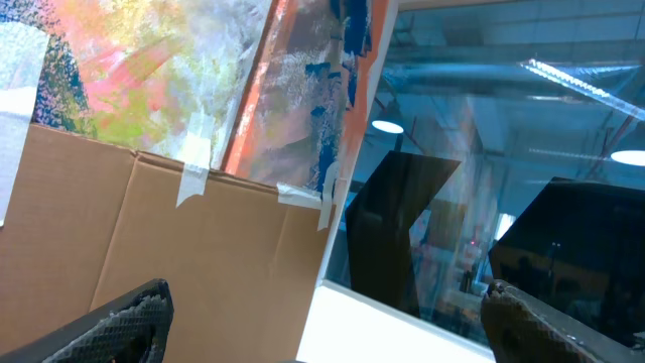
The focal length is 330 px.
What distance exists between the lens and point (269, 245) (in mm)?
751

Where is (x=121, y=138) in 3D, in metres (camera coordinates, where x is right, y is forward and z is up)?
(-0.290, 0.462, 0.062)

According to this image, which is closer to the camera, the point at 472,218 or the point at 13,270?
the point at 13,270

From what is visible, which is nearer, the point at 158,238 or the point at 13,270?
the point at 13,270

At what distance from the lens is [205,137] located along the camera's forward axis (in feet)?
1.877

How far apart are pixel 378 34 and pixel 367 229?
0.566 m

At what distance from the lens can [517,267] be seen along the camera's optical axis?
745 millimetres

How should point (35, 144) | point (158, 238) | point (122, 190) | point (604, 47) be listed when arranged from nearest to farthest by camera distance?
1. point (35, 144)
2. point (122, 190)
3. point (158, 238)
4. point (604, 47)

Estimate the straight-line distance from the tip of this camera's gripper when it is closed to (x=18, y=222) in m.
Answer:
0.460

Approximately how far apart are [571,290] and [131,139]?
889 mm

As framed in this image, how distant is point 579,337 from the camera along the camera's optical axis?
0.061m

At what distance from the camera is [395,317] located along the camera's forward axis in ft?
2.869

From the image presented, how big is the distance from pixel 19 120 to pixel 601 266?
100.4cm

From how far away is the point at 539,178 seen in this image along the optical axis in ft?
2.460

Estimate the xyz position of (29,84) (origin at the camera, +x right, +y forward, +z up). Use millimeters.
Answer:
(-340, 373, 113)

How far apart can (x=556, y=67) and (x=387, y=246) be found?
0.601 metres

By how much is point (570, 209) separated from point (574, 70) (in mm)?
321

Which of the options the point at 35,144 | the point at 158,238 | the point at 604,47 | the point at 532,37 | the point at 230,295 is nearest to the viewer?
the point at 35,144

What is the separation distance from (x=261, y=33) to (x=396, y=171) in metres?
0.507

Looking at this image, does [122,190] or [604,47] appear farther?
[604,47]

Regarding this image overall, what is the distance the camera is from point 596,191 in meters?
0.698

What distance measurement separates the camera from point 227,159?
61.7cm

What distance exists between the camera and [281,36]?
2.173 feet

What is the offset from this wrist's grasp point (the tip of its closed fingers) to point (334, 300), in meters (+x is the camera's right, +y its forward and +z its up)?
(0.027, 0.860, -0.313)

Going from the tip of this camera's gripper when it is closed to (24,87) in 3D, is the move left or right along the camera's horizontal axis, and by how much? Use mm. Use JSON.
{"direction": "left", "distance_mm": 342}

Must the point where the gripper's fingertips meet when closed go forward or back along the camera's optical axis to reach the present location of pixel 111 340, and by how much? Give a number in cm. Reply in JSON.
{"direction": "back", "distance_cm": 2.4}

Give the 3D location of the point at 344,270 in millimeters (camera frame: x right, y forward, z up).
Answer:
(56, 958, -258)
